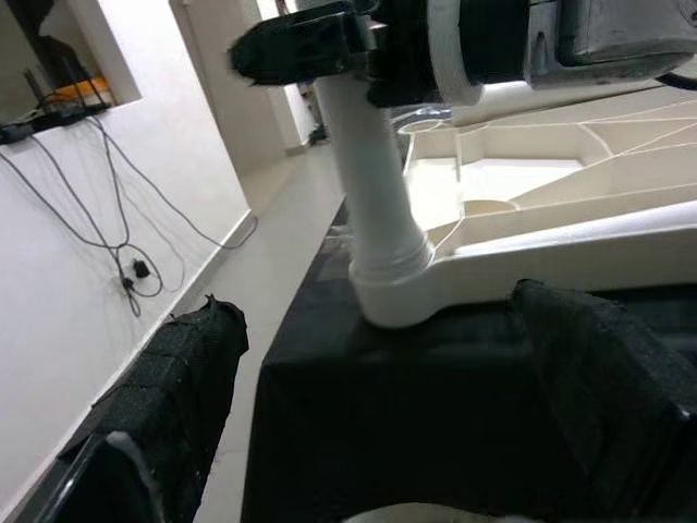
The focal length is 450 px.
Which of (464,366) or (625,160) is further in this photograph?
(625,160)

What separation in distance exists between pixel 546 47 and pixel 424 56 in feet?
0.143

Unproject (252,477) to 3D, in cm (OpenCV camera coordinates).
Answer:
(-5.7, 12.7, 25.4)

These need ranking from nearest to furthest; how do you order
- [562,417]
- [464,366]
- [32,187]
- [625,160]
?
[562,417] → [464,366] → [625,160] → [32,187]

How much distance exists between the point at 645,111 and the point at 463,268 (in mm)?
275

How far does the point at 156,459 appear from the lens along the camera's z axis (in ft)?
0.199

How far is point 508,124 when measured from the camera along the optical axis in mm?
433

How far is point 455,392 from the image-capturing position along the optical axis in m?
0.221

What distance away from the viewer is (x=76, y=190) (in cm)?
125.5

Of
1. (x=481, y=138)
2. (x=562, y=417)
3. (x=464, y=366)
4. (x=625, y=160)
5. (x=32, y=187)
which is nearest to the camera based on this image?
(x=562, y=417)

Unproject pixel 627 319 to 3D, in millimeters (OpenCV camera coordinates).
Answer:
(43, 10, 68)

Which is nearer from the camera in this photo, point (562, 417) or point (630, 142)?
point (562, 417)

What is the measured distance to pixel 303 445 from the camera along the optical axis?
249 millimetres

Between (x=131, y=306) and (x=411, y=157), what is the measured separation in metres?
1.219

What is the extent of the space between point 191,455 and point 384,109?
180 millimetres

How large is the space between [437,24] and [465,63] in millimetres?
17

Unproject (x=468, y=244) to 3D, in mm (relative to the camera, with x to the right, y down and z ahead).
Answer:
(75, -8, 281)

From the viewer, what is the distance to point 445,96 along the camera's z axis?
0.590 feet

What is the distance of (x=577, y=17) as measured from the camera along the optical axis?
0.137 m

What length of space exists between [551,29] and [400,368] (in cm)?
15.8

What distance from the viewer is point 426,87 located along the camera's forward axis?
0.584ft

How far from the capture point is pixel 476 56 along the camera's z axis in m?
0.159

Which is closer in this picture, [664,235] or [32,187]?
[664,235]
